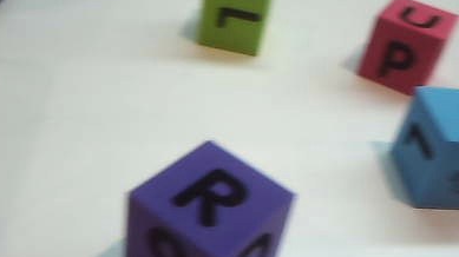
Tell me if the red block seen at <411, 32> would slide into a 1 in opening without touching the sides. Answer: no
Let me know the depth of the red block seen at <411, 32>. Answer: 37.4 cm
